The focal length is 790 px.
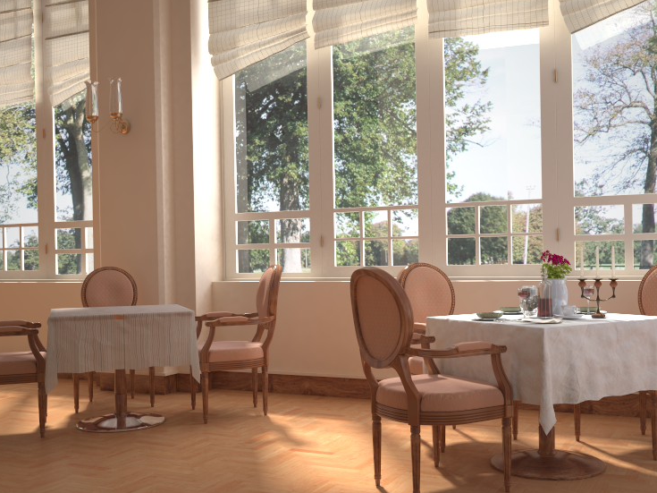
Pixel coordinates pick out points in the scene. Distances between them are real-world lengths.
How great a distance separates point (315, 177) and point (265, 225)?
55cm

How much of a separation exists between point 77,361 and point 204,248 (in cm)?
175

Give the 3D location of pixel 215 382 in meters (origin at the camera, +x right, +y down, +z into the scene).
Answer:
(-0.84, 1.02, 5.93)

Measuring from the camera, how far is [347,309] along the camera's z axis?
17.8 ft

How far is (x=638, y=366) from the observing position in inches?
132

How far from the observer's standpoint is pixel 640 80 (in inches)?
187

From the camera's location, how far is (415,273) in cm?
436

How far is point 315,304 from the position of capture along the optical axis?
219 inches

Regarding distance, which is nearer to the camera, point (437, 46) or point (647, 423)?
point (647, 423)

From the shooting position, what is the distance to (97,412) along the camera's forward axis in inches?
202

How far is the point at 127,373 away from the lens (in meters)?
5.84

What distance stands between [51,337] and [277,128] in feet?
7.82

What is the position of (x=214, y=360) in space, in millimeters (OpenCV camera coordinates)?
(-677, 672, 4693)

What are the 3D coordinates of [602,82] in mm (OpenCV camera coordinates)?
(1680, -1001, 4839)

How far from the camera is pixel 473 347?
122 inches

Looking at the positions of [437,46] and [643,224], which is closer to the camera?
[643,224]

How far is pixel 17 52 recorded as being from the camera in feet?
22.9

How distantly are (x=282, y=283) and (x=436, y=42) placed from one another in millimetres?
1967

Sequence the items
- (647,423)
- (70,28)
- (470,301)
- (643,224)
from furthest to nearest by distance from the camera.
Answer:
(70,28) > (470,301) > (643,224) > (647,423)

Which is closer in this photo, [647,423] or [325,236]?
[647,423]

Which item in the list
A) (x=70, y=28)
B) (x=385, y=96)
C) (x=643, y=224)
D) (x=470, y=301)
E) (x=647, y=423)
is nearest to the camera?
(x=647, y=423)

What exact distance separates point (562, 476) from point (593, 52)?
107 inches

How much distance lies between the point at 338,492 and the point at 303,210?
283 centimetres
